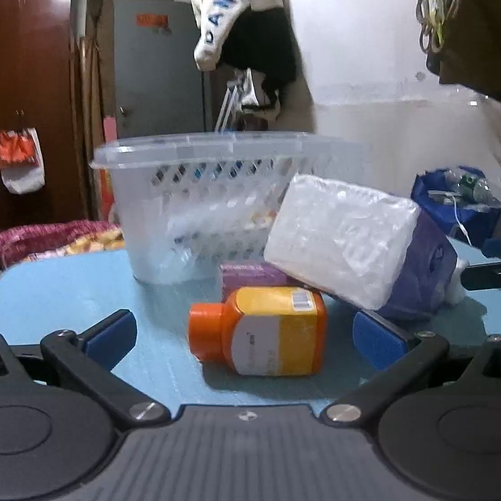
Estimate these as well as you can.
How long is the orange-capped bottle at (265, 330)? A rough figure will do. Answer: 81 mm
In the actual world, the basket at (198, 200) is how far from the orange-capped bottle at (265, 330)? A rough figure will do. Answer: 145 mm
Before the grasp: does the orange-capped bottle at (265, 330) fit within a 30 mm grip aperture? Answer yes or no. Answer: No
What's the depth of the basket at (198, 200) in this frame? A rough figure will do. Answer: 290 mm
